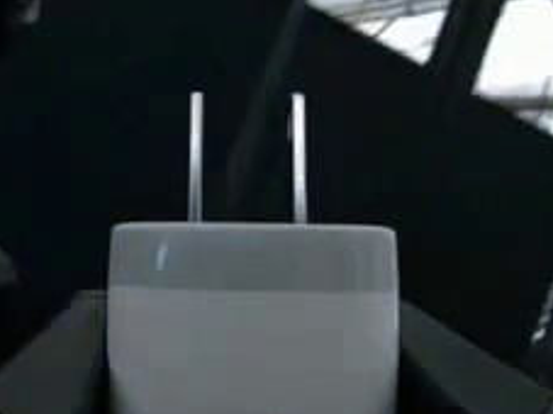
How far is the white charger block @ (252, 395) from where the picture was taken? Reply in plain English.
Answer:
9 centimeters, roughly.
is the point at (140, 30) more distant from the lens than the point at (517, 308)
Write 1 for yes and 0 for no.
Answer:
0
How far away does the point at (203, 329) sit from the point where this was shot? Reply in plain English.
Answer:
That's 9 centimeters.
